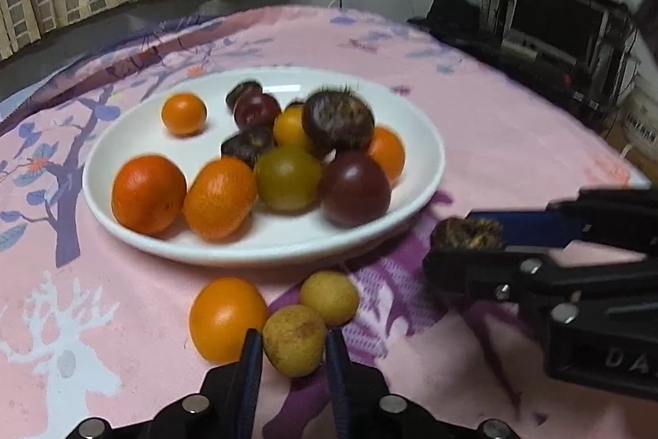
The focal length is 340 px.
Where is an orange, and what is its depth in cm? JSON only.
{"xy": [228, 307], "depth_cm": 13.7}
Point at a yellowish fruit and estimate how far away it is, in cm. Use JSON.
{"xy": [329, 292], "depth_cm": 15.0}
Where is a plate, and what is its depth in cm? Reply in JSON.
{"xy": [394, 112], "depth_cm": 26.1}
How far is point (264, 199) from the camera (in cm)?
18.8
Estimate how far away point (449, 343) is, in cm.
15.2
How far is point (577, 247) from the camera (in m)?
0.183
